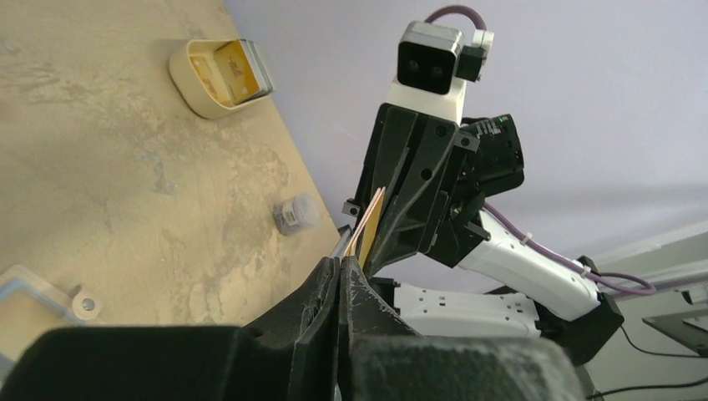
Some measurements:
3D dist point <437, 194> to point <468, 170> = 81 millimeters
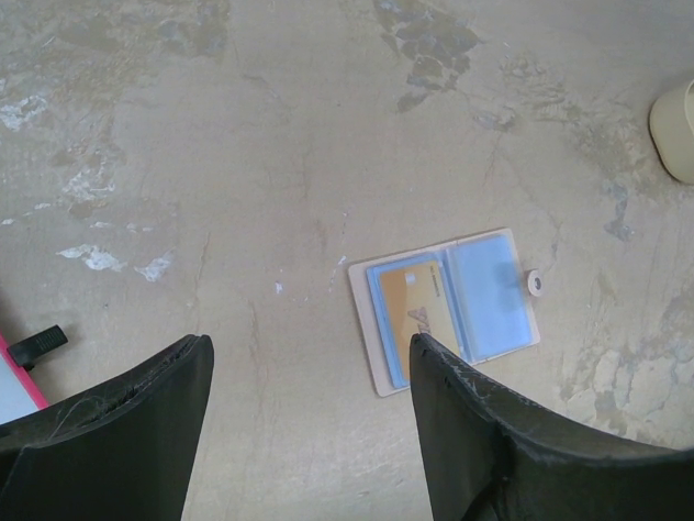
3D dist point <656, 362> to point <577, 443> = 481 millimeters
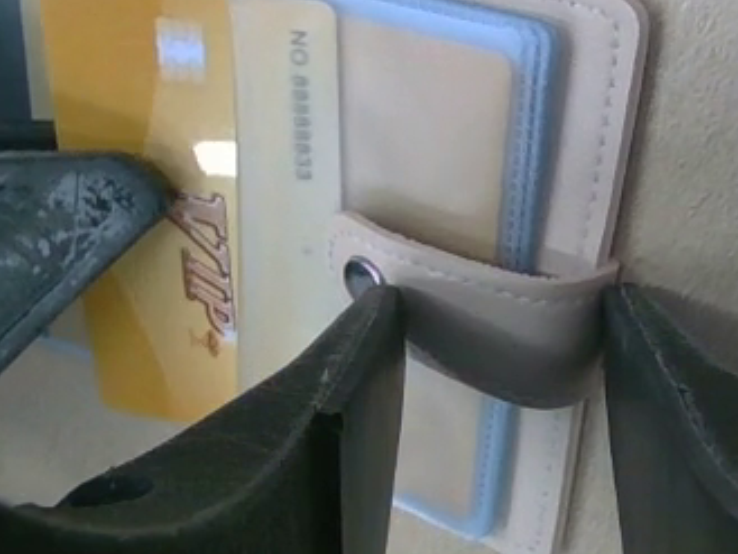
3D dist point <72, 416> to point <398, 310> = 141 millimeters
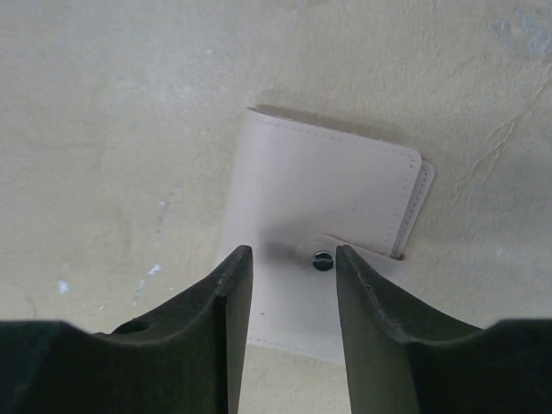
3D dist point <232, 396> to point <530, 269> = 143 millimeters
